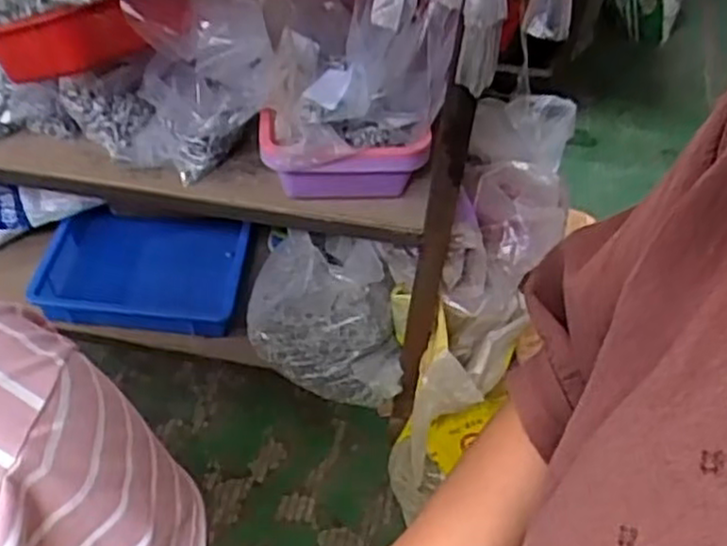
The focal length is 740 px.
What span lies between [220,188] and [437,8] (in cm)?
39.7

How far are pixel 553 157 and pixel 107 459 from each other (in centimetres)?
106.8

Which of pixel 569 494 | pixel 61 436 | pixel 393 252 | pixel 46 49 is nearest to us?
pixel 569 494

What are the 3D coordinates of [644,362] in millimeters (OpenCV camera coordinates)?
(95, 31, 254)

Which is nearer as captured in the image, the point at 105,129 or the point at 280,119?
the point at 280,119

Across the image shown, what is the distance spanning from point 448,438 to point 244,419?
1.335 ft

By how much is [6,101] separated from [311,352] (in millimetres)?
570

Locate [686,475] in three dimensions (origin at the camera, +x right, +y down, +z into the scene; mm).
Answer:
(92, 58, 213)

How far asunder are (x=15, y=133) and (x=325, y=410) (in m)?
0.744

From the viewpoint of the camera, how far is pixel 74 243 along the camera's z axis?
127.7cm

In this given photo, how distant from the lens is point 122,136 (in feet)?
3.376

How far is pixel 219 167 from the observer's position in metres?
1.043

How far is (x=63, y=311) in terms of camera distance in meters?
1.247

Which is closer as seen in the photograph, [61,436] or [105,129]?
[61,436]

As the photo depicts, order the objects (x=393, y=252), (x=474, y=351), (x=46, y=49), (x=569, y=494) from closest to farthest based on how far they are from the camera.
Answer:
1. (x=569, y=494)
2. (x=46, y=49)
3. (x=393, y=252)
4. (x=474, y=351)

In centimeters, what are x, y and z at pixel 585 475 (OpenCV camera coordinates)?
(7.4, 6.8, 24.9)

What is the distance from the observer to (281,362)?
118.9 cm

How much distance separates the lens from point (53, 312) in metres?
1.242

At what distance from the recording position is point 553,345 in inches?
15.05

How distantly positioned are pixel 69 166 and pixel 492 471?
2.718 feet

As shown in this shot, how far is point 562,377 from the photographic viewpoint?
14.96 inches

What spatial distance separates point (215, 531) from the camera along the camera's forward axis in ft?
4.075

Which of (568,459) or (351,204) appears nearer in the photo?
(568,459)
